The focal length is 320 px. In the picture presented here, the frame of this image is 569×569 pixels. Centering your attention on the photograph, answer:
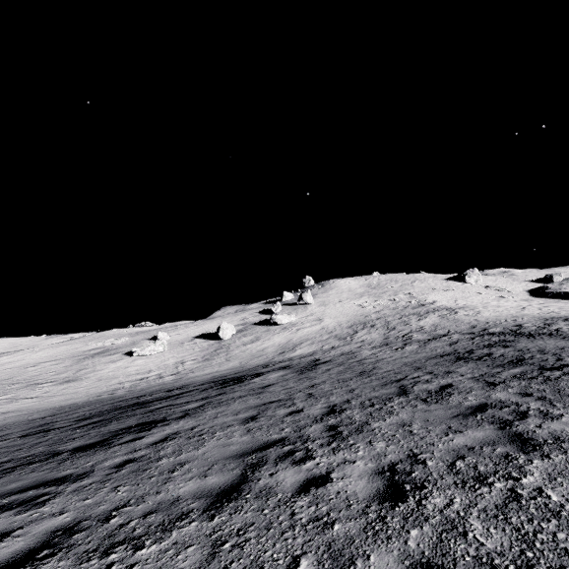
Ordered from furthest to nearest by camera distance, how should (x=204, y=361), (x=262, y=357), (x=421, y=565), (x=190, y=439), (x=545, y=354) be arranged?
(x=204, y=361)
(x=262, y=357)
(x=545, y=354)
(x=190, y=439)
(x=421, y=565)

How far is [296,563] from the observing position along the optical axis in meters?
2.66

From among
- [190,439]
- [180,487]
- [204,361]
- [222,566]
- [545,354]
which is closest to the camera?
[222,566]

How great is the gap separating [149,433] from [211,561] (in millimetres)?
6364

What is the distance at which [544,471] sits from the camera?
352 cm

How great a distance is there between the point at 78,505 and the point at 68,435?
21.9 feet

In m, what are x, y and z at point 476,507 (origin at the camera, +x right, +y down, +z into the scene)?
(1.90, 2.21, 3.06)

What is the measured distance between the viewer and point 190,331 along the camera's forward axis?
47.6 m

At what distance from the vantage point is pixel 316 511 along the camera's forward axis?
3.41m

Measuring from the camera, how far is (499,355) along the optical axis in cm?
1184

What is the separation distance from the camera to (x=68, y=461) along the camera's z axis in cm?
688

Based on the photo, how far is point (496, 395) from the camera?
682 cm

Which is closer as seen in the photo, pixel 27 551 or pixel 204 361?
pixel 27 551

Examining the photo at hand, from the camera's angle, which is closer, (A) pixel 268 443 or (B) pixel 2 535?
(B) pixel 2 535

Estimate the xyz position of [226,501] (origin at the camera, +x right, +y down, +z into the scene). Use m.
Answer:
(-0.73, 2.77, 3.93)

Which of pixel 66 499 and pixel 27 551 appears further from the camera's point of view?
pixel 66 499

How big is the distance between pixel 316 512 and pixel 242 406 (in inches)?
279

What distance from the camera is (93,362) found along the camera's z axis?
34862mm

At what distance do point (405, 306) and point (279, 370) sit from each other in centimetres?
3155

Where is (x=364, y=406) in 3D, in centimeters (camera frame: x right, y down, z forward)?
(197, 302, 767)

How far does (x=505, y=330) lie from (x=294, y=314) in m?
30.7

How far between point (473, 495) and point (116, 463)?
6220 mm

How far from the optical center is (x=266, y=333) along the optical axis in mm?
39481
